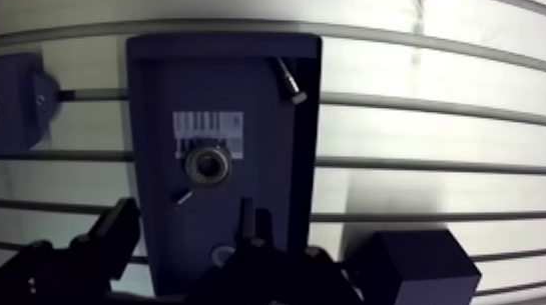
Query: Which is closer: pixel x=512, y=264, the dark cube at x=414, y=284? Reply in plain English.
Result: Between pixel x=512, y=264 and the dark cube at x=414, y=284, the one closer to the camera is the dark cube at x=414, y=284.
Query: The tiny pin at x=183, y=197 is how far from the camera? Reply in plain English.
Result: In camera coordinates, the tiny pin at x=183, y=197 has a depth of 28.6 centimeters.
Query: Please report the distance between the lens and pixel x=431, y=120. Reply in plain English.
Result: The photo places pixel x=431, y=120 at a depth of 28.9 centimeters.
Query: How far is pixel x=340, y=152 from where the picture was taken? Reply in plain English.
Result: From the lens, pixel x=340, y=152 is about 29.3 centimeters away.
Query: Measure how far the dark cube at x=414, y=284 and the tiny pin at x=183, y=197 are from each other. Reply in plain English.
Result: The actual distance between the dark cube at x=414, y=284 and the tiny pin at x=183, y=197 is close to 18.6 centimeters.
Query: Work out how far pixel x=294, y=101 is from the camera's viewpoint. Reply in plain English.
Result: Judging by eye, pixel x=294, y=101 is 25.4 centimeters from the camera.
Query: Which is the closer of the two, pixel x=341, y=58 or pixel x=241, y=46? Reply in plain English.
Result: Between pixel x=241, y=46 and pixel x=341, y=58, the nearer to the camera turns out to be pixel x=241, y=46.
